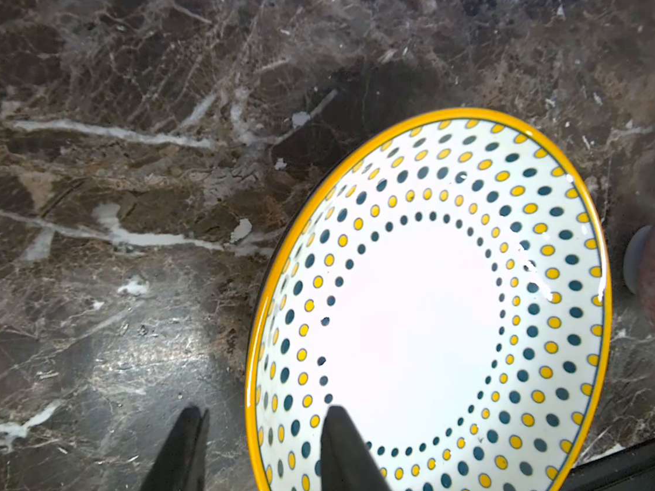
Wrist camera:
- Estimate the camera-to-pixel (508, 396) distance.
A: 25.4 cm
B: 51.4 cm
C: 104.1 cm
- A
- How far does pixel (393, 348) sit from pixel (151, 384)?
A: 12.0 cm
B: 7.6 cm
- A
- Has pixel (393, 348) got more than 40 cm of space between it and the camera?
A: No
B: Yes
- A
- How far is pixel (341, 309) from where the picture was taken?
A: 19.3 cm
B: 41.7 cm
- A
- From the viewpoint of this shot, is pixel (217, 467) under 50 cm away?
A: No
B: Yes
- B
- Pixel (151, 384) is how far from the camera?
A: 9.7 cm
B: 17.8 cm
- B
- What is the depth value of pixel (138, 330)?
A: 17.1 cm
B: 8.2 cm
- A
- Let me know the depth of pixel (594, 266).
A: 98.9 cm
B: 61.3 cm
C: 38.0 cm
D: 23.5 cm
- D
